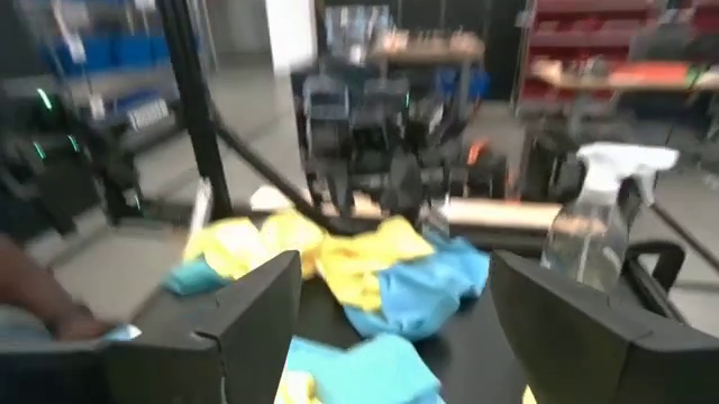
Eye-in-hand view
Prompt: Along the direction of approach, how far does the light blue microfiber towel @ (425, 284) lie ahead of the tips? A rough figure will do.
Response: About 32 cm.

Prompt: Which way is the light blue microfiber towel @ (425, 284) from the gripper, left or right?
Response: I'd say right.

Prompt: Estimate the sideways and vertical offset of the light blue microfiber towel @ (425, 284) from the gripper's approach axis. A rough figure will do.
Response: Go 7 cm to the right and 22 cm down.

